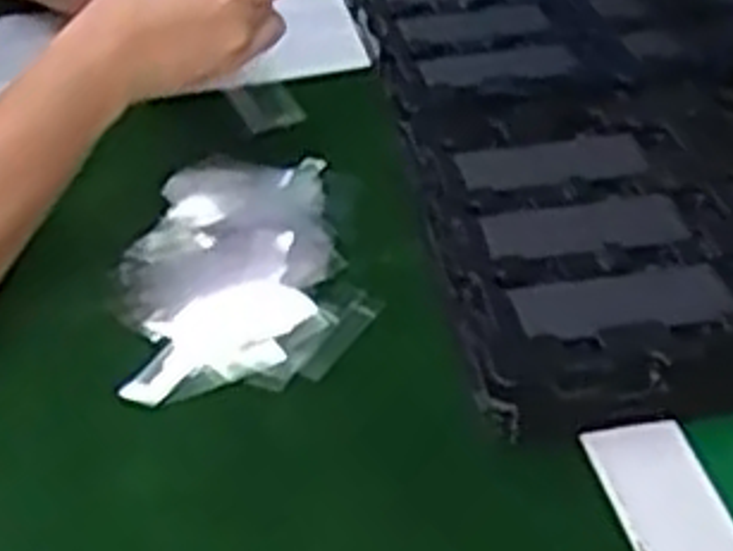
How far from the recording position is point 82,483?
55.4cm

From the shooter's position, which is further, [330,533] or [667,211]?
[667,211]

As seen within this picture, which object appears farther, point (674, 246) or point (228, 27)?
point (228, 27)

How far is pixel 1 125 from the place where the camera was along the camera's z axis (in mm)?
630

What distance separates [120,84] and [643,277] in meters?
0.276

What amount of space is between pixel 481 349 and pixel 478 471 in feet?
0.194

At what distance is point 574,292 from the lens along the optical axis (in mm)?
615

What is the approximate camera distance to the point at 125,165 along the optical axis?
0.727 meters

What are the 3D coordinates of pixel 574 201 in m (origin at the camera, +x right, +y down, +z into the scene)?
(0.101, -0.036, 0.669)

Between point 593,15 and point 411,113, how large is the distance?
0.567 feet

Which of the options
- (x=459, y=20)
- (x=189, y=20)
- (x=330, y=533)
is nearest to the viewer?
(x=330, y=533)

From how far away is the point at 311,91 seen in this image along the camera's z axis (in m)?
0.830

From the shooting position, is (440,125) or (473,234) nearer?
(473,234)

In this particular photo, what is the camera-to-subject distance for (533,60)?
817mm

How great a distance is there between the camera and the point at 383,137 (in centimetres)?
75.1

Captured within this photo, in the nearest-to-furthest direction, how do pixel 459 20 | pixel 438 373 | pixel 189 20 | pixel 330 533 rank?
pixel 330 533, pixel 438 373, pixel 189 20, pixel 459 20

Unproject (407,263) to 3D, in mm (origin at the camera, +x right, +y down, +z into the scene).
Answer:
(19, -6, 659)

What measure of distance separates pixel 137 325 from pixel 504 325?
6.91 inches

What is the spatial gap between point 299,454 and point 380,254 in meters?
0.134

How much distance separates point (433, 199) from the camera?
672mm

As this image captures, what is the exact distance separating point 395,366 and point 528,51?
11.33 inches

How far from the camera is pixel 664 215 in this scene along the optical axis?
25.49 inches

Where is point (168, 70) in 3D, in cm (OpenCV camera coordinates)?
(-10.3, -10.6, 70.5)
